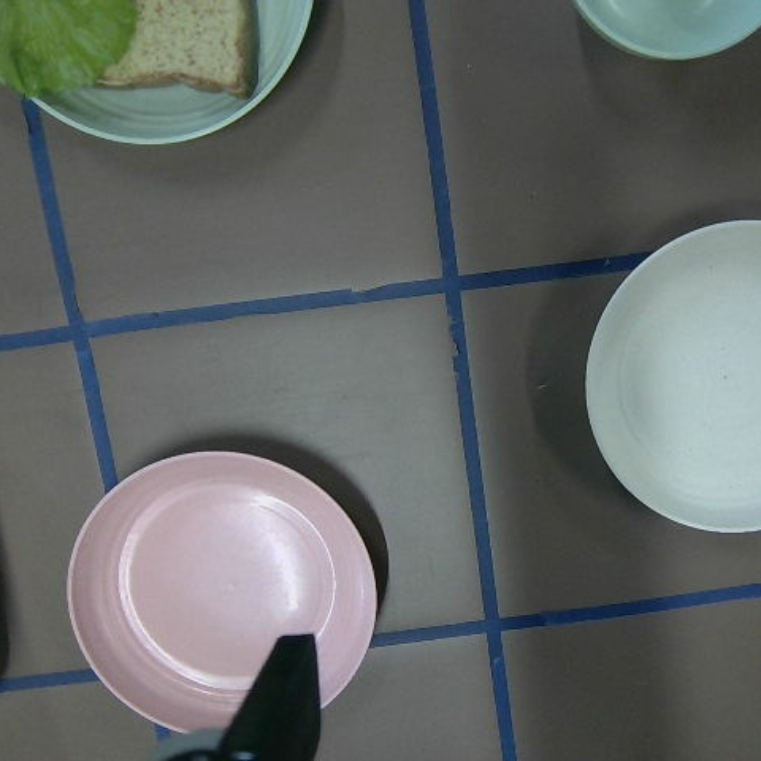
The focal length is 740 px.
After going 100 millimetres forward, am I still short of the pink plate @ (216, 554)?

yes

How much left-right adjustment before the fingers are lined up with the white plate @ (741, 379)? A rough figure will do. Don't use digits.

right: one hundred fifty-nine millimetres

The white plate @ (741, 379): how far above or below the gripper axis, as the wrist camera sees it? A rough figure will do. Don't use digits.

up: twenty-two millimetres

